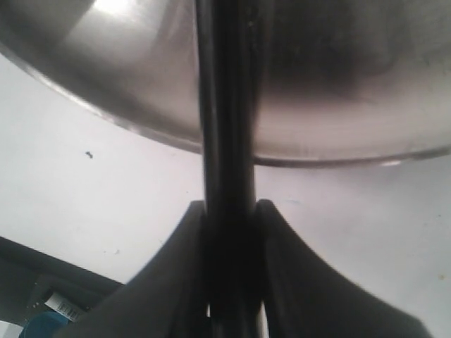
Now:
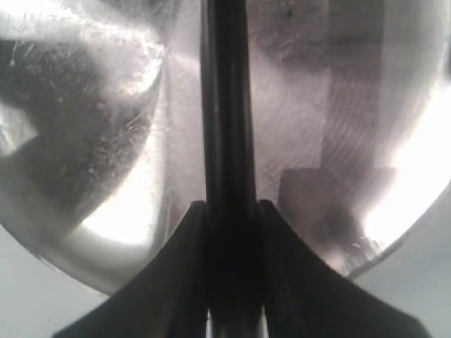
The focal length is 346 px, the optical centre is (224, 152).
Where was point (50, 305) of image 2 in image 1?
[13, 126]
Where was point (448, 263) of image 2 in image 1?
out of view
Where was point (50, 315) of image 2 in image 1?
[13, 140]
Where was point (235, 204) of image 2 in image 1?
moved
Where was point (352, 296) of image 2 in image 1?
on the gripper
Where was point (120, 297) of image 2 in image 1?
on the gripper
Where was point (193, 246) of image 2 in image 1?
on the gripper
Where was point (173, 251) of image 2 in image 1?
on the gripper
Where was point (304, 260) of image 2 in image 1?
on the gripper
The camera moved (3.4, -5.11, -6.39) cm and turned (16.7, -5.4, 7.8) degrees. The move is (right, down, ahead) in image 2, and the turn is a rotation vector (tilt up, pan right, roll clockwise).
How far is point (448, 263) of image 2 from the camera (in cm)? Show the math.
Same point in image 1: out of view, so can't triangulate
Depth by eye: about 15.9 cm
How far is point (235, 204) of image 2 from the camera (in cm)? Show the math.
Same point in image 1: it moved, so can't triangulate
Depth by eye: about 10.5 cm
